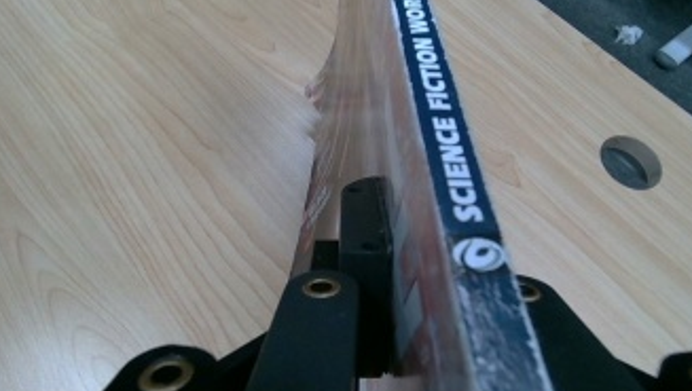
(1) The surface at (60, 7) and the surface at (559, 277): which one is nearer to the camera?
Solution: the surface at (559, 277)
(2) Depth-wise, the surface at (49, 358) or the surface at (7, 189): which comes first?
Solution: the surface at (49, 358)
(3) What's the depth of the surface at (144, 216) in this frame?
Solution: 30.3 cm
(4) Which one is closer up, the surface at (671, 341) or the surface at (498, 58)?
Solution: the surface at (671, 341)
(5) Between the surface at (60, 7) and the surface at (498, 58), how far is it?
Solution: 36.8 cm
